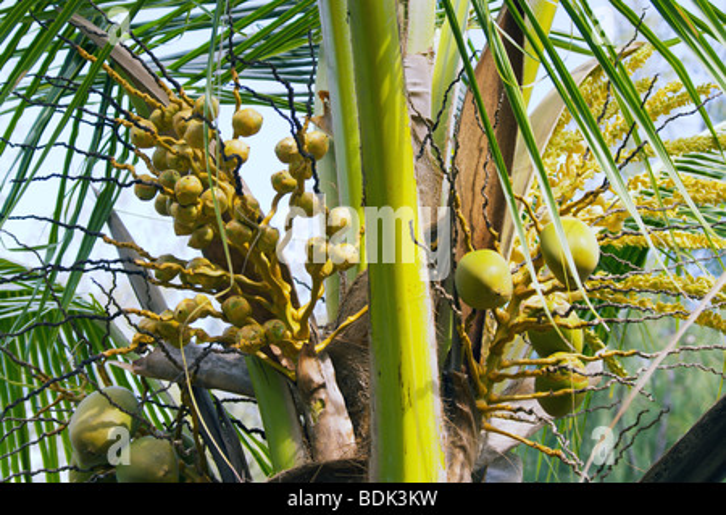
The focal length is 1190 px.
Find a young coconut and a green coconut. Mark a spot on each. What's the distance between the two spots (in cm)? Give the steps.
Young coconut: pixel (100, 423), depth ≈ 246.1 cm
Green coconut: pixel (562, 385), depth ≈ 252.3 cm
Difference in the image plane ≈ 96.5 cm
Depth difference = 252.3 - 246.1 = 6.2 cm
Straight-line distance = √(difference in the image plane² + depth difference²) = √(96.5² + 6.2²) = 96.7 cm
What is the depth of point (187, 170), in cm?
243.2
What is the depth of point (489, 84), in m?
2.53
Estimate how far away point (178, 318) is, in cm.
237.6
